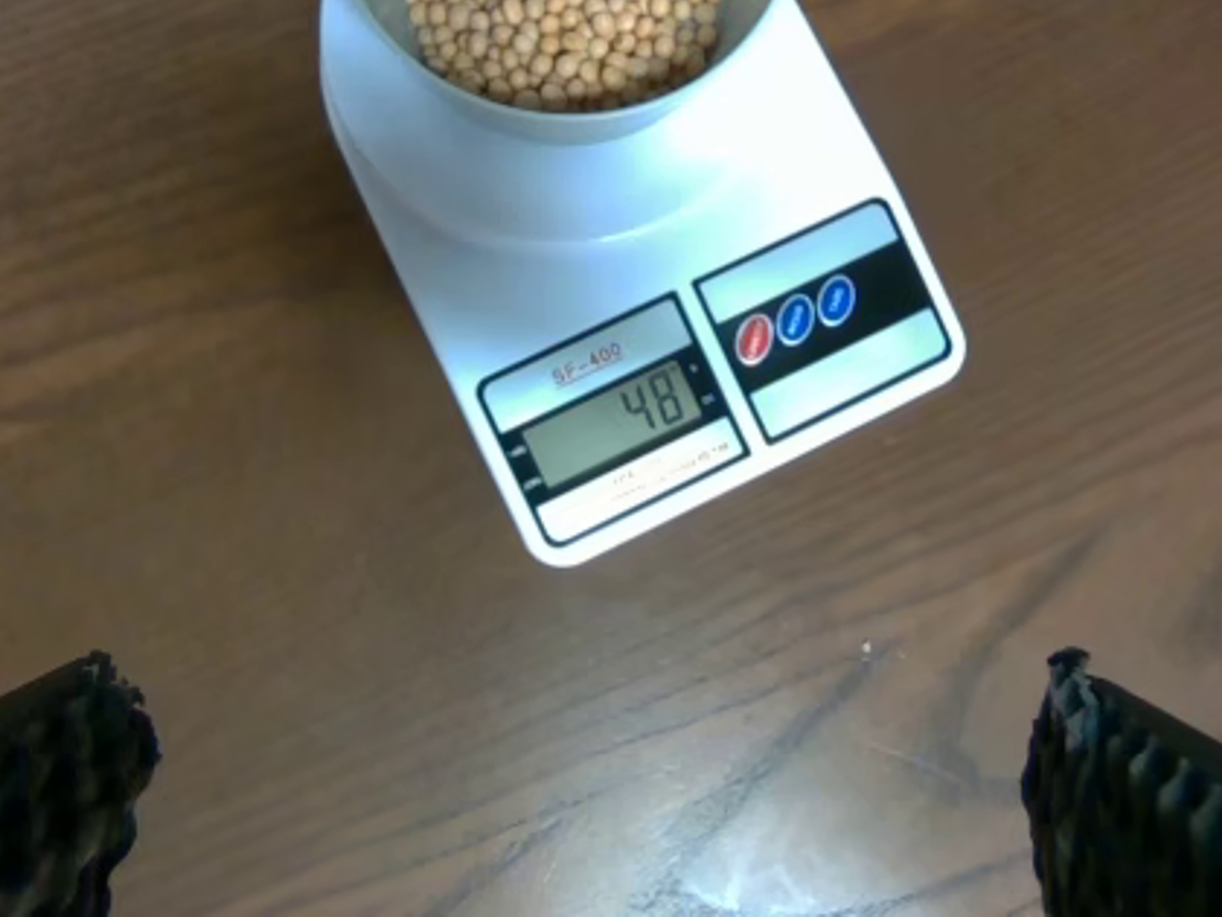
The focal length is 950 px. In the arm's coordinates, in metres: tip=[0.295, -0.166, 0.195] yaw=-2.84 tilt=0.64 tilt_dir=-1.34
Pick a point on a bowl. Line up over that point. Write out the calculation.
Bowl: at (562, 1)
Going straight down, the gripper lands at: (557, 621)
Gap right in the image ~ -0.002 m
Gap up in the image ~ 0.172 m
Image right, in the arm's axes = (cos(yaw), sin(yaw)) = (cos(-2.84), sin(-2.84)) = (-0.955, -0.297)
Image up, in the arm's axes = (-sin(yaw), cos(yaw)) = (0.297, -0.955)
Move = gap right * image right + gap up * image up = -0.002 * (-0.955, -0.297) + 0.172 * (0.297, -0.955) = (0.053, -0.164) m
New position = tip + move = (0.295, -0.166) + (0.053, -0.164) = (0.348, -0.330) m
Distance to move = sqrt(0.053**2 + (-0.164)**2) = 0.172 m
Lined up already (within 0.02 m)? 0.172 >= 0.02, so no
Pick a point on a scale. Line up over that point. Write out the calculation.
Scale: at (647, 307)
Going straight down, the gripper lands at: (557, 621)
Gap right in the image ~ 0.025 m
Gap up in the image ~ 0.095 m
Image right, in the arm's axes = (cos(yaw), sin(yaw)) = (cos(-2.84), sin(-2.84)) = (-0.955, -0.297)
Image up, in the arm's axes = (-sin(yaw), cos(yaw)) = (0.297, -0.955)
Move = gap right * image right + gap up * image up = 0.025 * (-0.955, -0.297) + 0.095 * (0.297, -0.955) = (0.004, -0.098) m
New position = tip + move = (0.295, -0.166) + (0.004, -0.098) = (0.299, -0.264) m
Distance to move = sqrt(0.004**2 + (-0.098)**2) = 0.098 m
Lined up already (within 0.02 m)? 0.098 >= 0.02, so no
